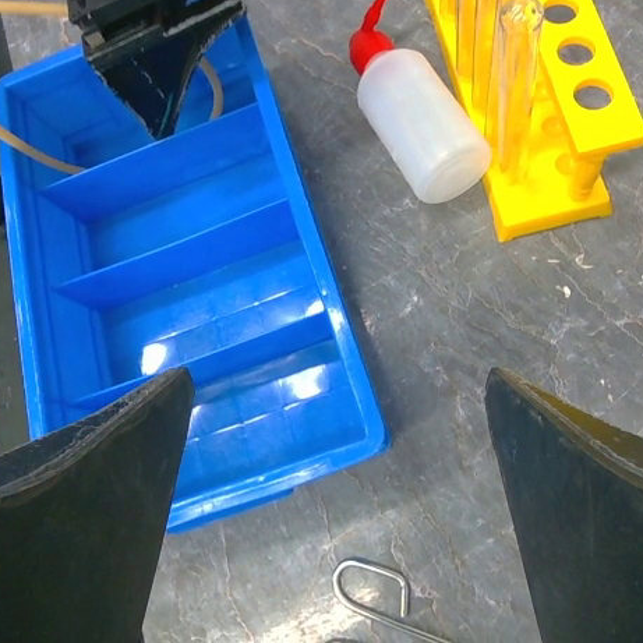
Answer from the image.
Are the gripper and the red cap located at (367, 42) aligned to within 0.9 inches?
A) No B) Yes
A

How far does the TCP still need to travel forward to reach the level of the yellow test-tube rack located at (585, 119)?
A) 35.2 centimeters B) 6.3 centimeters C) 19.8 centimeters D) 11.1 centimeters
C

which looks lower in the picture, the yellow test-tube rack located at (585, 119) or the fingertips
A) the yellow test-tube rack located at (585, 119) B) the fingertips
B

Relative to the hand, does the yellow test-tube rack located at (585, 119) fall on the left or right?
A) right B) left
A

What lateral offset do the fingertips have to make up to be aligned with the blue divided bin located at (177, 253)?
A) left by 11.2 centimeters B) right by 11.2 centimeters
A

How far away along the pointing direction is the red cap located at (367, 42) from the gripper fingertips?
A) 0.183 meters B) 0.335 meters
B

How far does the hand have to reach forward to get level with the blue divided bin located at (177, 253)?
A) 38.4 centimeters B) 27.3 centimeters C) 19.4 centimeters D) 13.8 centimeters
C

